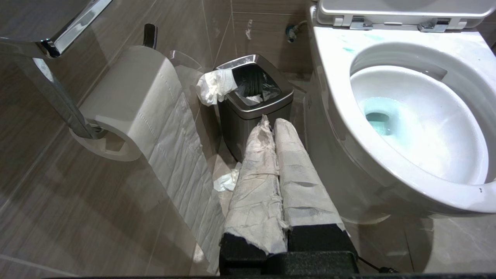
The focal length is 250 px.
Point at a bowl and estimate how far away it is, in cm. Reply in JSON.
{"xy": [407, 116], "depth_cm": 65.5}
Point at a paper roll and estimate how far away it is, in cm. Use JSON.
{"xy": [128, 104], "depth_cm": 21.8}
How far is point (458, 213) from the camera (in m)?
0.366
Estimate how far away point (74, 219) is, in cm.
28.1
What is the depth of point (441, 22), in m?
0.597
